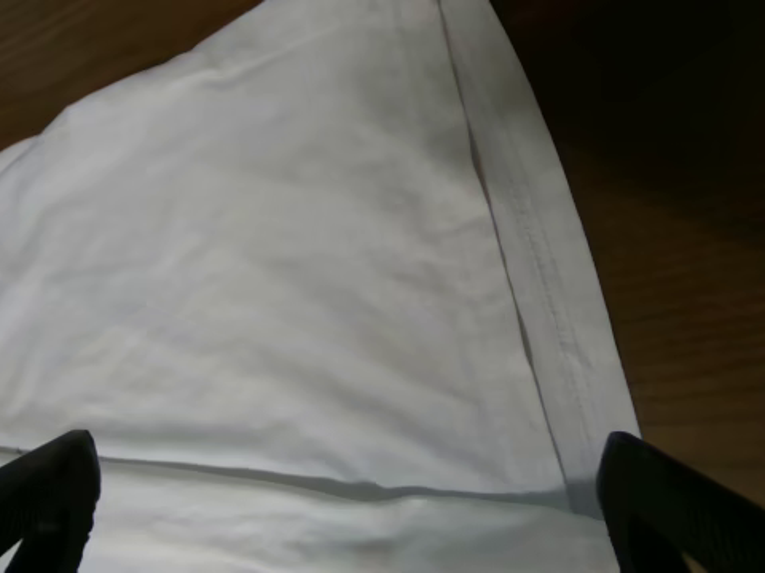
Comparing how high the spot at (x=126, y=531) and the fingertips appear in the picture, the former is lower.
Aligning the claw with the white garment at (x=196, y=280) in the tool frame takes 73 mm left and 31 mm down.
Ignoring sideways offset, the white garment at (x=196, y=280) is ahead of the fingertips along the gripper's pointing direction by 156 mm.
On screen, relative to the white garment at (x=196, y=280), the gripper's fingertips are lower.
